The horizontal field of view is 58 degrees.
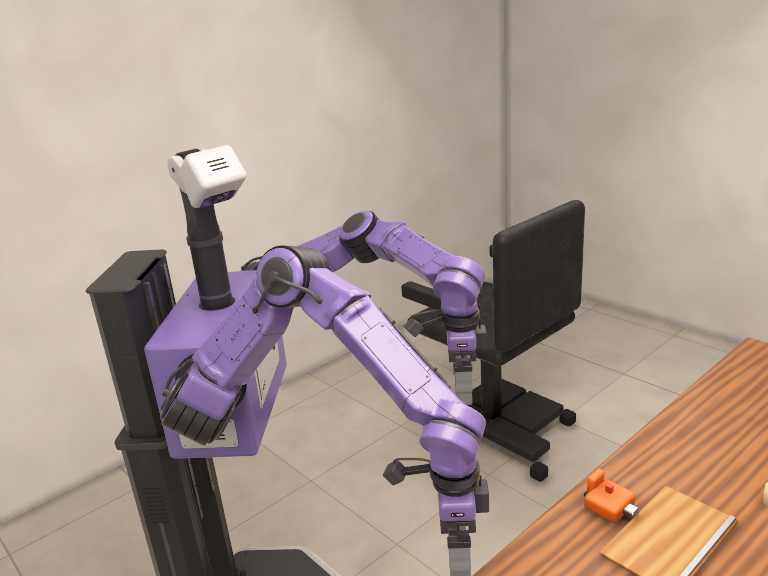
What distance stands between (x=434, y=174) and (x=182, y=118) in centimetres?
136.9

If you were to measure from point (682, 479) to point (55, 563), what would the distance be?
193.1 centimetres

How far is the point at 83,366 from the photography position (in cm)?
246.7

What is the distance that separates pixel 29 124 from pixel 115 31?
41.1 centimetres

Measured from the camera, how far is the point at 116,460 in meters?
2.650

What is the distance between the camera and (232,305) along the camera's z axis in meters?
1.329

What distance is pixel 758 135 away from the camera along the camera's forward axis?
2.799m

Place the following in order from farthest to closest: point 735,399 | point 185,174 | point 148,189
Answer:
point 148,189 → point 735,399 → point 185,174

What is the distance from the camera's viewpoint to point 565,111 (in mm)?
3419

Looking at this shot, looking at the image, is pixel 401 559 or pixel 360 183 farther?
pixel 360 183

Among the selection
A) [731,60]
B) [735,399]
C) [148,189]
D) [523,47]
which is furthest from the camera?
[523,47]

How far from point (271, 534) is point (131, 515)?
0.524m

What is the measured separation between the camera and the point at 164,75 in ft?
7.875

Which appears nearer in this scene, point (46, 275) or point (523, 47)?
point (46, 275)

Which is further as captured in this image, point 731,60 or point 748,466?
point 731,60

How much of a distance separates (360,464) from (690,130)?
1.989 m

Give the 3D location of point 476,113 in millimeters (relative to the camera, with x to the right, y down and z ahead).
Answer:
(473, -892, 3543)

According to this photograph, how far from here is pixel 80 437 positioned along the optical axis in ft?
8.290

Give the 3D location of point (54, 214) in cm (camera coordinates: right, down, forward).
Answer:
(-107.9, -24.1, 226.9)

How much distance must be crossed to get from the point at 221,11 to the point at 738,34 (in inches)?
78.55

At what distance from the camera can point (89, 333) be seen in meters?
2.451

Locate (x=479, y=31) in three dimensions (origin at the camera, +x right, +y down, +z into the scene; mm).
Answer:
(469, -1261, 3407)

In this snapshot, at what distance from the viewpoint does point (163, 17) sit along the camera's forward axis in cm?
234.8
